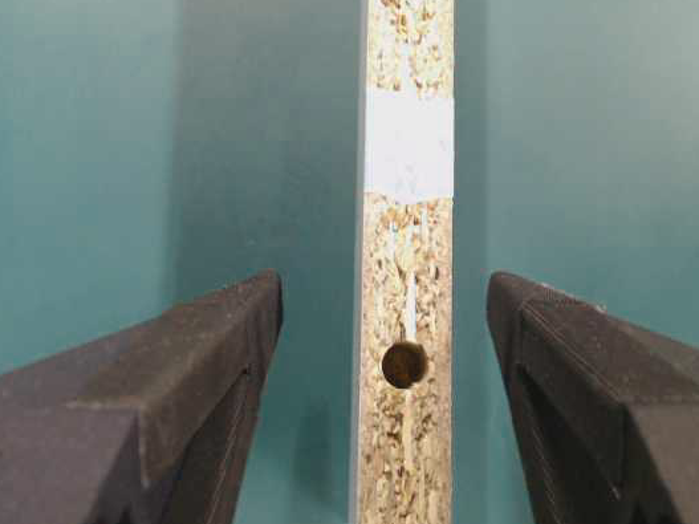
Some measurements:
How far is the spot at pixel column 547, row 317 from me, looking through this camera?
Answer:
118 millimeters
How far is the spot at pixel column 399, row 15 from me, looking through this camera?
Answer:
136 millimeters
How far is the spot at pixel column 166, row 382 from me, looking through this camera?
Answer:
87 millimeters
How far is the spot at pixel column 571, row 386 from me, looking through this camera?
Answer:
99 millimeters
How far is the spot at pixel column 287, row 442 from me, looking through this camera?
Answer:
169 millimeters
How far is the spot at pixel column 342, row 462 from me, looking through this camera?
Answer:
169 millimeters
